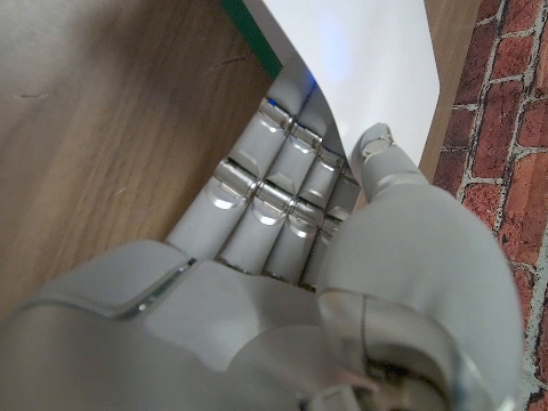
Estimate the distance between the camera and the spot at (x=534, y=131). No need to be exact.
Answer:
387 mm
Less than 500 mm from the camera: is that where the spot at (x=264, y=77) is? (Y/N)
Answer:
Y
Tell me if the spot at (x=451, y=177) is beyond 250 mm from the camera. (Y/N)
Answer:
Y
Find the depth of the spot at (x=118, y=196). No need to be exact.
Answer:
167 mm
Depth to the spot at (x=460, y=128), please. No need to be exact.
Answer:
482 mm
